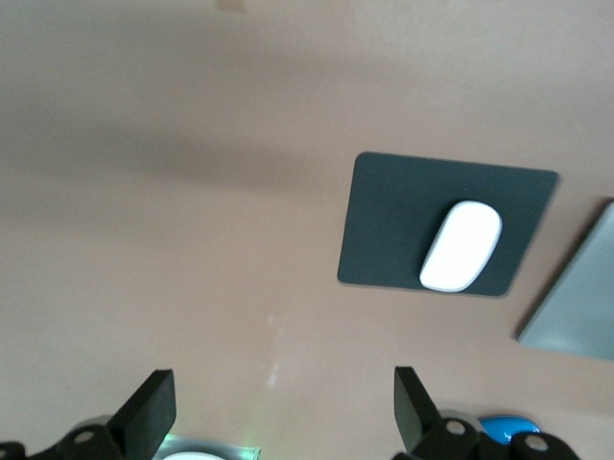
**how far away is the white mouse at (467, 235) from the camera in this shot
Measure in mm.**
380mm.

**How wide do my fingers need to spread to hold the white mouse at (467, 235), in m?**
0.063m.

